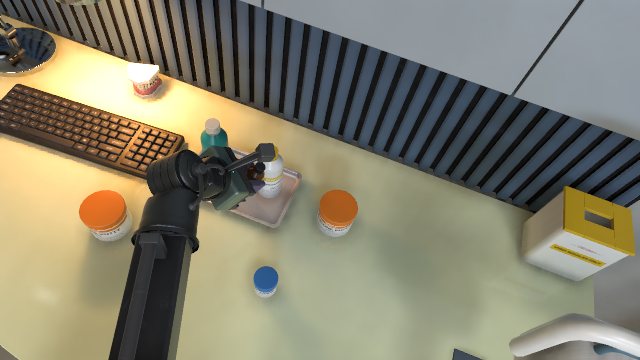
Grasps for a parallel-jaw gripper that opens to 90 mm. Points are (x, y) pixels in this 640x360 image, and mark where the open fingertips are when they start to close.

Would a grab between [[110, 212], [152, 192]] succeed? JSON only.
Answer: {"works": false, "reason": "finger_hits_object"}

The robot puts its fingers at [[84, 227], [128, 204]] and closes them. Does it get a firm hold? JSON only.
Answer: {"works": true}

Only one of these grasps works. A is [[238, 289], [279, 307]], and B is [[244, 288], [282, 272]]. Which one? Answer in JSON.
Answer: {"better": "B", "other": "slips"}

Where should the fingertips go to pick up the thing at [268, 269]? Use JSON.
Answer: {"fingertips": [[248, 282], [282, 284]]}

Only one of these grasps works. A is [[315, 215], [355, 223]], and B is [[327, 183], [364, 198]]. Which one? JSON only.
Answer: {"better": "A", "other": "misses"}

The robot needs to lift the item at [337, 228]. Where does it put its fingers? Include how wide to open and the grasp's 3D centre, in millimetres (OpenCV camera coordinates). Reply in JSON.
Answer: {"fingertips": [[316, 208], [356, 219]], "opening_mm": 90, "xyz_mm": [36, 75, 906]}

